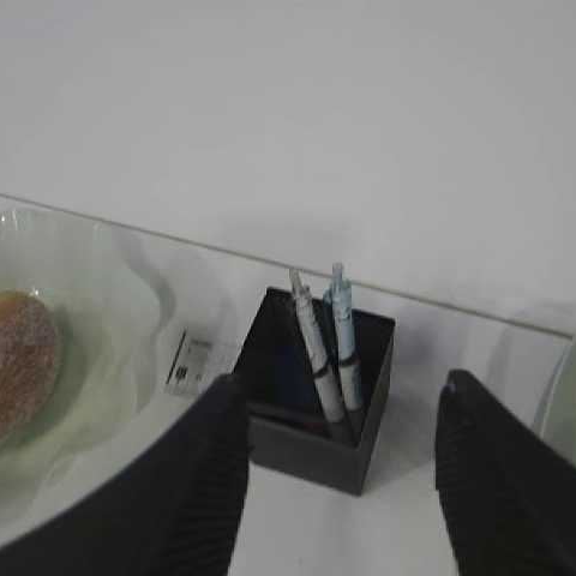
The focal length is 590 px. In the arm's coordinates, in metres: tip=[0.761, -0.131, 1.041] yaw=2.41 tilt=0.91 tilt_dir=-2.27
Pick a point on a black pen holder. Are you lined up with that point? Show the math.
Black pen holder: pixel (318, 443)
Going straight down, the gripper lands at: (352, 510)
Error right in the image ≈ -0.014 m
Error up in the image ≈ 0.022 m
Image right, in the arm's axes = (cos(yaw), sin(yaw)) = (cos(2.41), sin(2.41)) = (-0.744, 0.668)
Image up, in the arm's axes = (-sin(yaw), cos(yaw)) = (-0.668, -0.744)
Move = error right × image right + error up × image up = -0.014 × (-0.744, 0.668) + 0.022 × (-0.668, -0.744) = (-0.004, -0.026) m
New position = tip + move = (0.761, -0.131) + (-0.004, -0.026) = (0.757, -0.157) m
Length of the move = √((-0.004)² + (-0.026)²) = 0.026 m
Lined up (within 0.02 m)? 0.026 ≥ 0.02, so no
